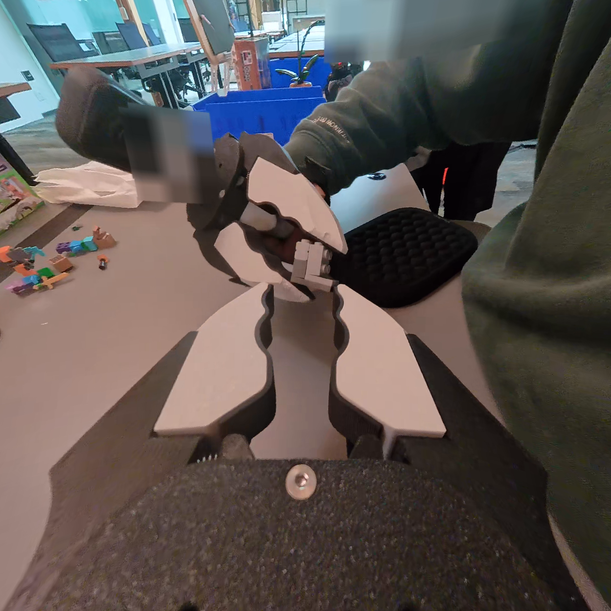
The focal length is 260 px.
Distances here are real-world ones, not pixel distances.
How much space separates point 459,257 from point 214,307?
0.902 feet

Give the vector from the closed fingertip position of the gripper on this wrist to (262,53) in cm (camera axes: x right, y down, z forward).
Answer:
(-13.9, -81.3, 69.3)

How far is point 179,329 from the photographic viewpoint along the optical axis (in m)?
0.257

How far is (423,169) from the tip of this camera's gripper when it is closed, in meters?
0.997

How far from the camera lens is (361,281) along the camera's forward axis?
26.8 cm

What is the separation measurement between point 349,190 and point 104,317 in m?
0.402

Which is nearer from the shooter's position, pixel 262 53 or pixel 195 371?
pixel 195 371

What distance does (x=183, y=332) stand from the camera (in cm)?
25.5

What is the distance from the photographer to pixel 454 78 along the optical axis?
0.235 m

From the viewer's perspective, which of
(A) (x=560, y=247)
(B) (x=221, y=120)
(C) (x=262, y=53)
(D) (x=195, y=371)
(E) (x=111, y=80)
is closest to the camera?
(D) (x=195, y=371)

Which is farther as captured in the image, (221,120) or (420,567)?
(221,120)

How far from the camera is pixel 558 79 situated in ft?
0.574

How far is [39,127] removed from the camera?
3.809 metres

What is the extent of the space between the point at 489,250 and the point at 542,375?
15.9cm

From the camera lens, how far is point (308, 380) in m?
0.215

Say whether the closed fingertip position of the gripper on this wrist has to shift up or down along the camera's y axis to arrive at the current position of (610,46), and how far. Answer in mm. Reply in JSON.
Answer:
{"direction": "up", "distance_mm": 133}

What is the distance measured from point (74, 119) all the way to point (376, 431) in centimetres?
20.4

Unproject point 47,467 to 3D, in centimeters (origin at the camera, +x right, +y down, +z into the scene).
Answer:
(-18.0, 11.3, 17.9)

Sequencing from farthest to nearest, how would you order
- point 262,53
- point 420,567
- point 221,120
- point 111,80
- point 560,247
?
point 262,53 > point 221,120 > point 560,247 > point 111,80 > point 420,567

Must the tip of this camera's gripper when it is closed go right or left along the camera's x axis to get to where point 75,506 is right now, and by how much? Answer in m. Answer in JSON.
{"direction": "left", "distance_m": 0.042}

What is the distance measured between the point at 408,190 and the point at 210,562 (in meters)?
0.499

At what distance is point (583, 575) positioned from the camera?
13.4 centimetres

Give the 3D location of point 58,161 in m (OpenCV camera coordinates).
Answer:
(-2.652, -1.547, 2.748)

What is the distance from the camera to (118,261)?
0.339 meters

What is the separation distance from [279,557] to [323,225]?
13.4 centimetres

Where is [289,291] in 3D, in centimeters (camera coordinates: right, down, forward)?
(-0.9, -0.9, 15.3)

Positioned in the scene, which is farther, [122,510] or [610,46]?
[610,46]
